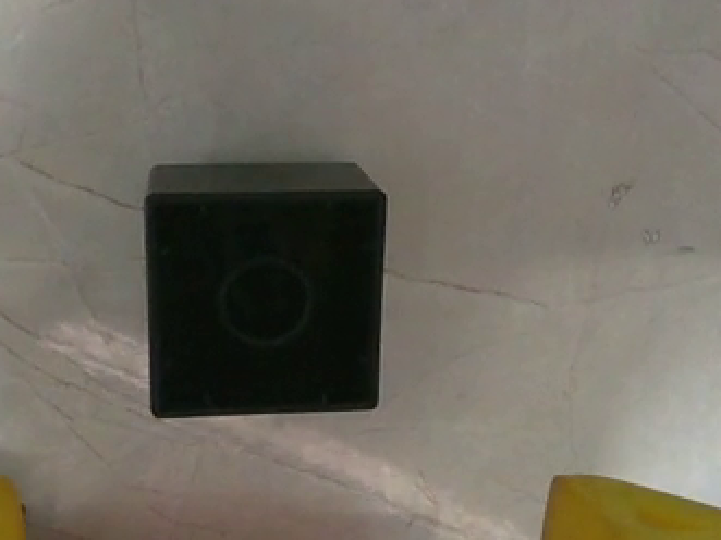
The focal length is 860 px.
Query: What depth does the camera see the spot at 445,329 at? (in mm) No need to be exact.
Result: 148 mm
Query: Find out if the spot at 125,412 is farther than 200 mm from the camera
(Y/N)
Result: N
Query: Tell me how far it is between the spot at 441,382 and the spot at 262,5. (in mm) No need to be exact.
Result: 70 mm
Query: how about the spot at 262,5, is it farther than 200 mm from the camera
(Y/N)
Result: N
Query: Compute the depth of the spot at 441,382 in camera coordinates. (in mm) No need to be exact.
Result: 151 mm
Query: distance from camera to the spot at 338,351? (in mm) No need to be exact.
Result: 124 mm
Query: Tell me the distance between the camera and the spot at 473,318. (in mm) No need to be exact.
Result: 148 mm
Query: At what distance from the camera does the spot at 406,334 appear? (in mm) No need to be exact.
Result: 146 mm
